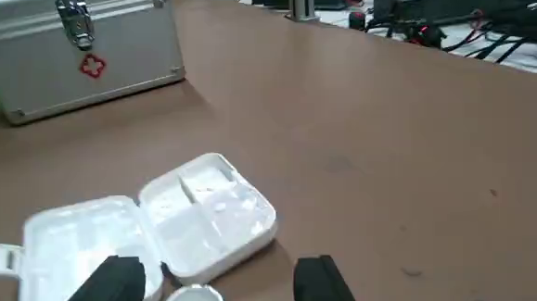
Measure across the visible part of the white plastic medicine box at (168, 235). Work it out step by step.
Real size ≈ 15.3 cm
Edge pixels: (19, 288), (267, 201)
Size in the image = √((267 - 19)² + (288 - 201)²) = 263 px
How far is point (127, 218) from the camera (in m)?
0.262
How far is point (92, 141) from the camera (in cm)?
41.3
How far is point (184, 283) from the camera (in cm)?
21.0
